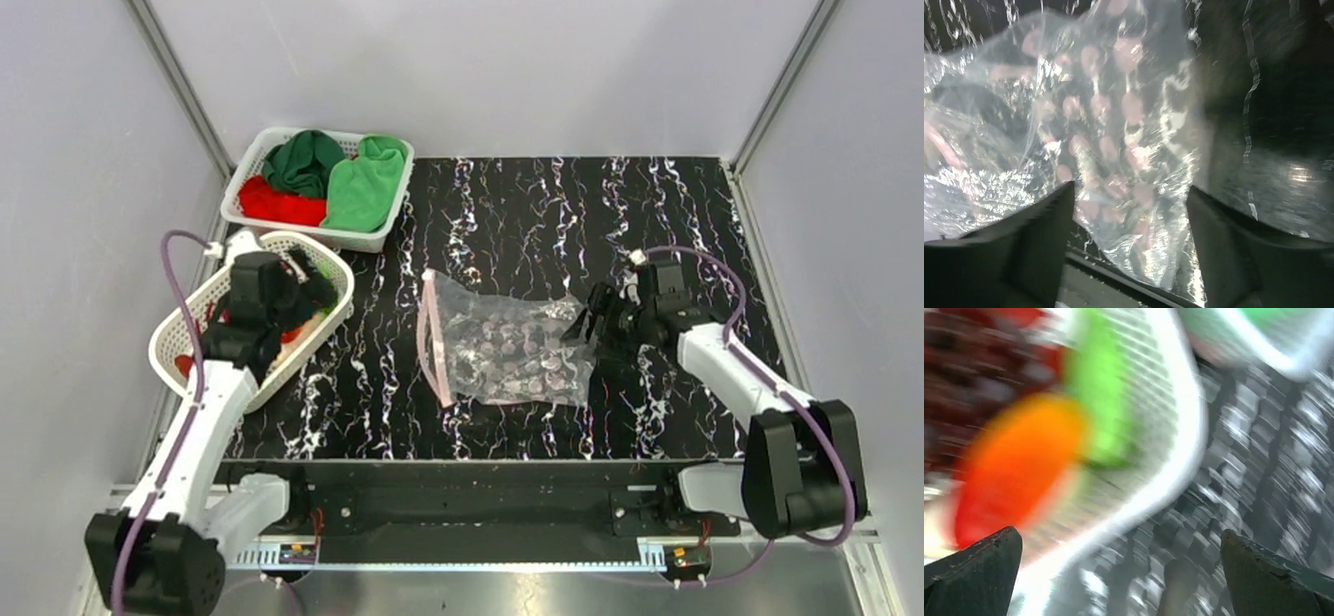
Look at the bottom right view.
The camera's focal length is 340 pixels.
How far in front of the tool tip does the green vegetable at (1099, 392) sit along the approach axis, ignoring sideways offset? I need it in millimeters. ~124 mm
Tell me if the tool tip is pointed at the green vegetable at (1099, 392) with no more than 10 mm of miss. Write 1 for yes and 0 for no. 0
